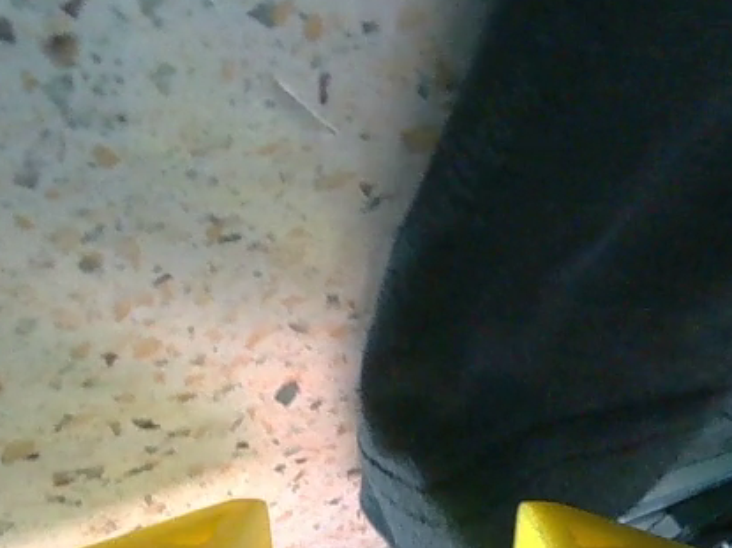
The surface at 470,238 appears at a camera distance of 7.9 cm.
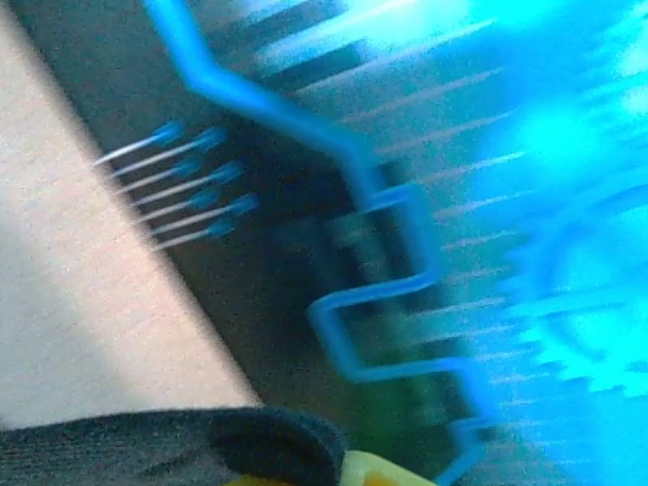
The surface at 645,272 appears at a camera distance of 51.6 cm.
